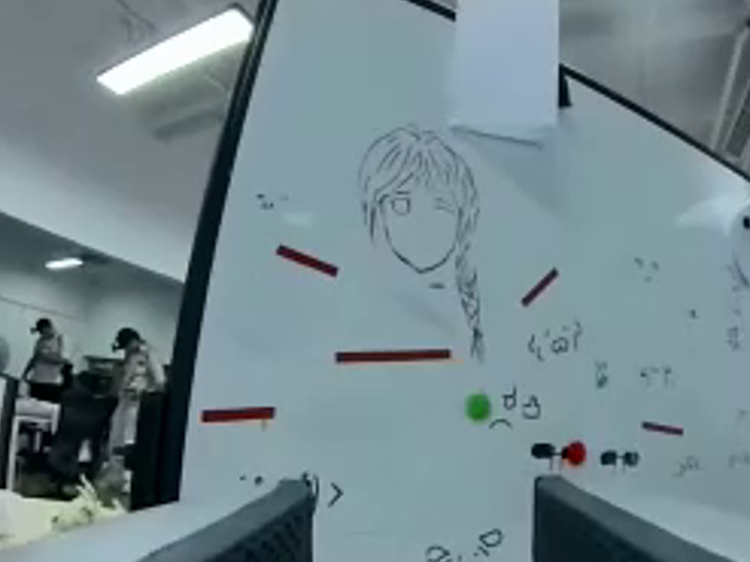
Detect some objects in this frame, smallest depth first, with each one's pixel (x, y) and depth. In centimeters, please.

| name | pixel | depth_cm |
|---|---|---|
| fluorescent ceiling light | [229, 28] | 204.4 |
| black office chair | [77, 445] | 272.1 |

